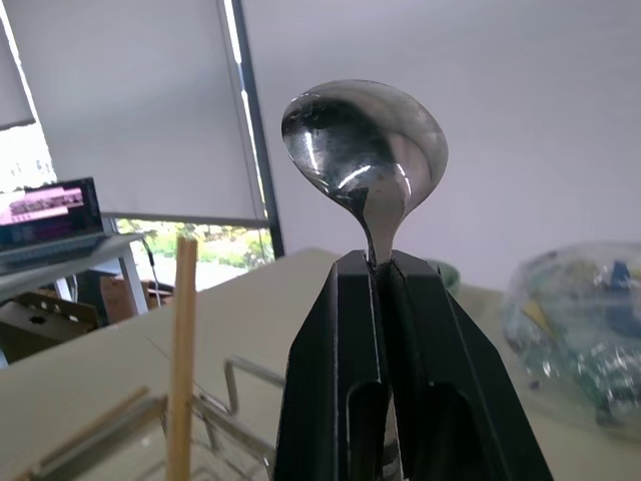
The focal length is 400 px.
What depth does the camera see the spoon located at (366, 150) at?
9.9 cm.
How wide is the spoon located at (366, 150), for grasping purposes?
3.7 cm.
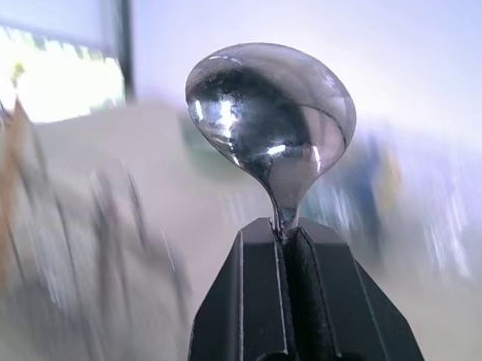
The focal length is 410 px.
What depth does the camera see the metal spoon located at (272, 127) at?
10.2 cm.
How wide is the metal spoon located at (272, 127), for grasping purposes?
3.8 cm.
